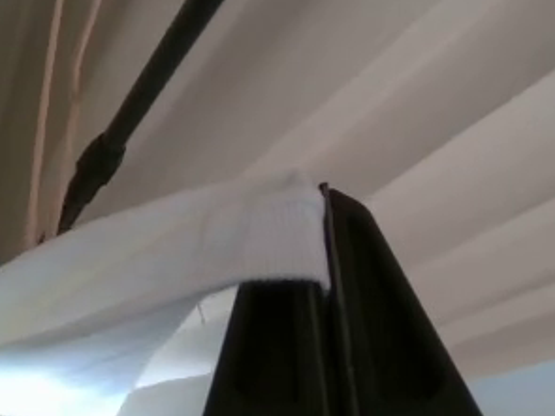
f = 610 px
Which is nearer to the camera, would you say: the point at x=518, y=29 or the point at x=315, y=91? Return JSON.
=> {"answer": "point at x=518, y=29"}
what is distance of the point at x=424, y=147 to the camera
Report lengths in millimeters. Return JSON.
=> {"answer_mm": 736}
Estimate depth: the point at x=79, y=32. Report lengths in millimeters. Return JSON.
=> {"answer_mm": 702}
